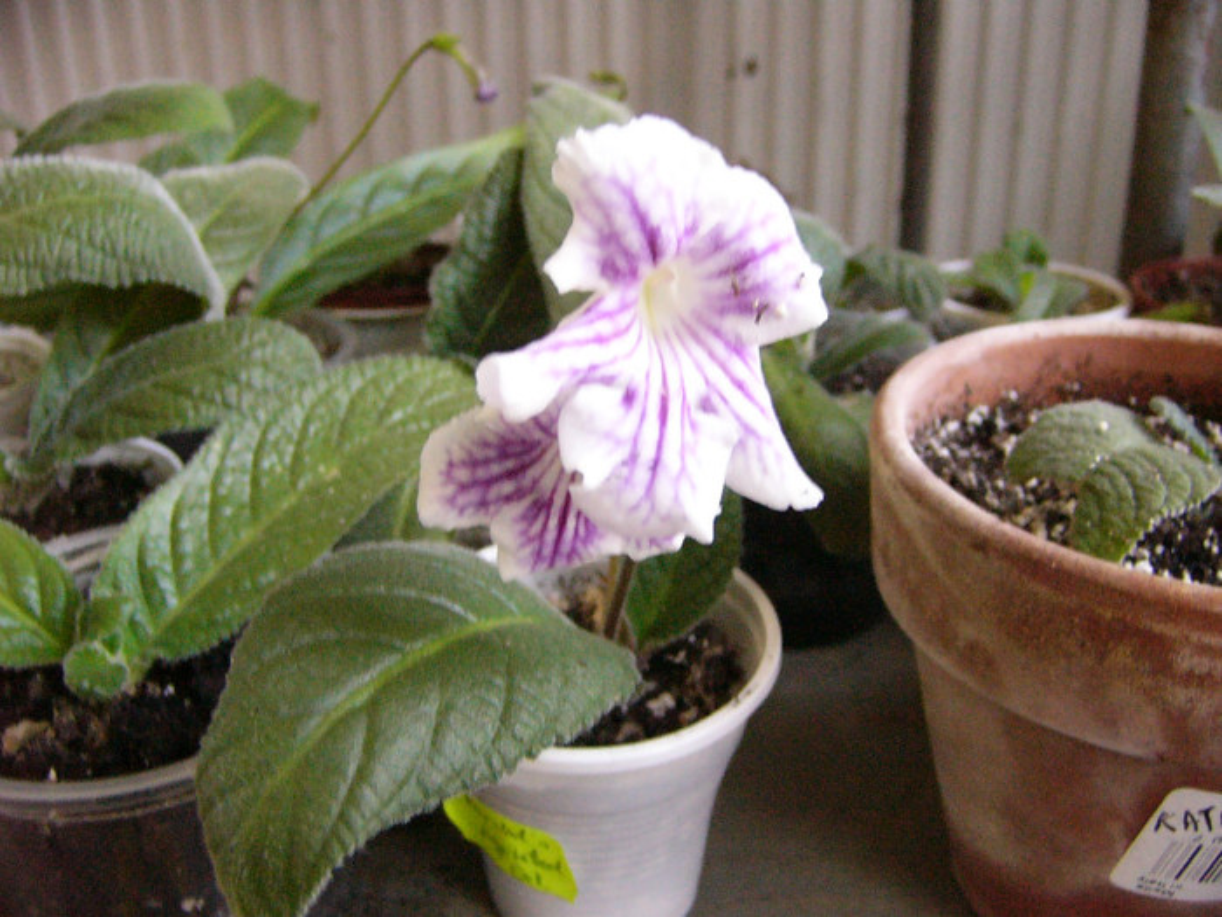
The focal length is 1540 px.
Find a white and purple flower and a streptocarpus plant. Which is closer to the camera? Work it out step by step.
White and purple flower: pixel (636, 362), depth: about 27.1 cm
Streptocarpus plant: pixel (547, 495), depth: about 30.2 cm
Depths: 27.1 < 30.2
Answer: white and purple flower
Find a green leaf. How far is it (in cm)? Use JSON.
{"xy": [273, 500], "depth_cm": 37.1}
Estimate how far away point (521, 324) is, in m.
0.434
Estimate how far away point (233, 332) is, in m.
0.400
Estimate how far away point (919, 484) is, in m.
0.337
